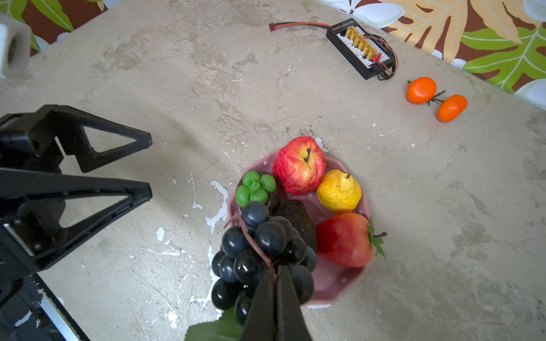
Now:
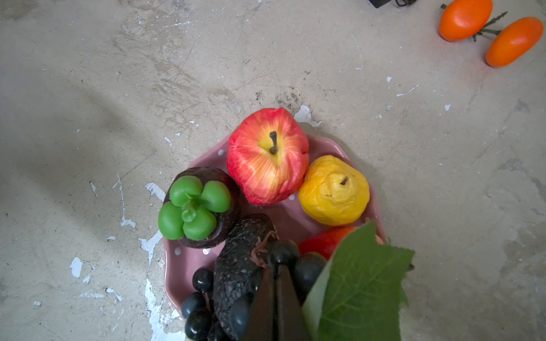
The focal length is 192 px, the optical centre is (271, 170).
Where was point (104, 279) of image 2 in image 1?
[179, 243]
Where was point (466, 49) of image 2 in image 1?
[424, 109]
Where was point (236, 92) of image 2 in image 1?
[273, 126]
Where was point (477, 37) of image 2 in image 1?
[430, 102]
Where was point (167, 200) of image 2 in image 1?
[241, 184]
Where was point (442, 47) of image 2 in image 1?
[409, 107]
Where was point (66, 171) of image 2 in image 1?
[156, 169]
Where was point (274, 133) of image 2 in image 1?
[309, 149]
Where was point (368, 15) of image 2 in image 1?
[360, 83]
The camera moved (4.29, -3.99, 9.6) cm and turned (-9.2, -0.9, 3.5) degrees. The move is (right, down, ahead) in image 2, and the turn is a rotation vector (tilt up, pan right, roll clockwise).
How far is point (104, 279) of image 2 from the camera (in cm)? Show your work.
Match in image 1: (179, 243)
Lens distortion: small, but non-square pixels can throw off triangulation
Depth by eye ≈ 18.6 cm
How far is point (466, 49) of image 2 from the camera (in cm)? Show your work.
Match in image 1: (424, 109)
Lens distortion: small, but non-square pixels can throw off triangulation
Depth by eye ≈ 23.7 cm
